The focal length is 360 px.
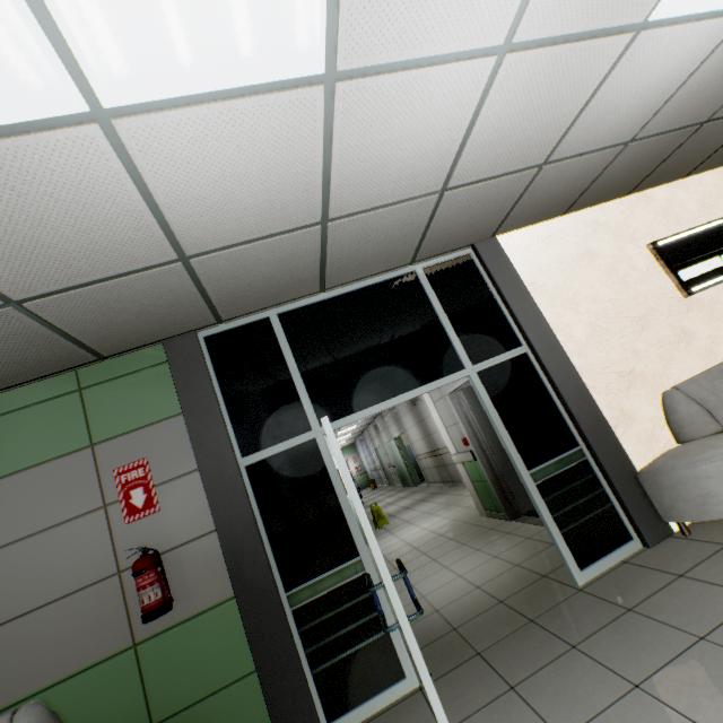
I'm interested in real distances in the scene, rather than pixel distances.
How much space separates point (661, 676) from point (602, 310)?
3168 mm

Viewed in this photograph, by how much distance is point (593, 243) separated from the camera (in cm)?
421

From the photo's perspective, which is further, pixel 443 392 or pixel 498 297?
pixel 443 392

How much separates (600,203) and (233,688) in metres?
5.96

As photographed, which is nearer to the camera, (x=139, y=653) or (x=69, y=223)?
(x=69, y=223)

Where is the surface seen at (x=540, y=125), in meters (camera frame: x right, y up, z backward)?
(1.30, 1.71, -2.62)

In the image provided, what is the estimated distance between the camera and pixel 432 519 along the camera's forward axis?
7.73 metres

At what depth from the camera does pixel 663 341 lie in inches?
153

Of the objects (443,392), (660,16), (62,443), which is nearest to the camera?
(660,16)

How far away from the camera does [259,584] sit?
2740 mm

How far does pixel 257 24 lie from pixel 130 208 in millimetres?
1081

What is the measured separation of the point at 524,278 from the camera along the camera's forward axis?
3936 millimetres

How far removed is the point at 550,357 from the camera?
11.9 feet

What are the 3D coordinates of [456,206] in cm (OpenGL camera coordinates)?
(83, 135, -315)

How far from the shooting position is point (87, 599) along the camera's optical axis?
2.61 meters

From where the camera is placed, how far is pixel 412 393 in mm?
3408

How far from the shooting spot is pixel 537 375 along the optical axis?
3.66m

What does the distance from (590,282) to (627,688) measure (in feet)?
11.6

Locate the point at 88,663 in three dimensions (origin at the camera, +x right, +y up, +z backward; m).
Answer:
(-1.88, -2.08, -2.49)

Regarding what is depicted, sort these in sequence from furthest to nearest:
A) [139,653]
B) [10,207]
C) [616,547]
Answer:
[616,547] > [139,653] > [10,207]

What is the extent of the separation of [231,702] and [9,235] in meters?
3.19

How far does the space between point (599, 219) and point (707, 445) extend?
2752 mm
